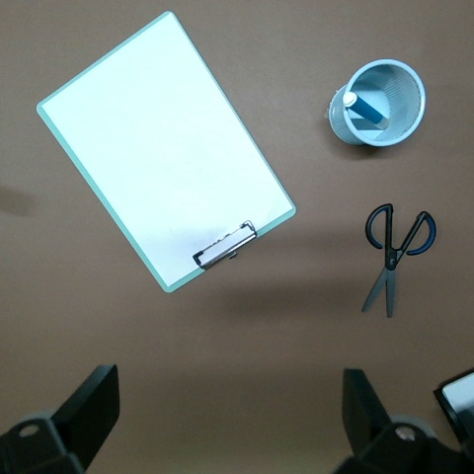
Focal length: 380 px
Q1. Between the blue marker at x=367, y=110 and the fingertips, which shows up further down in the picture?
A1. the fingertips

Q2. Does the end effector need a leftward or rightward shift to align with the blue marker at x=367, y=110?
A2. right

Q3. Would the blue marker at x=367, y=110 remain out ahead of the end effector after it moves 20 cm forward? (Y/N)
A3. Y

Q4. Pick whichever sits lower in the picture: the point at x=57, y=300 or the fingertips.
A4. the fingertips

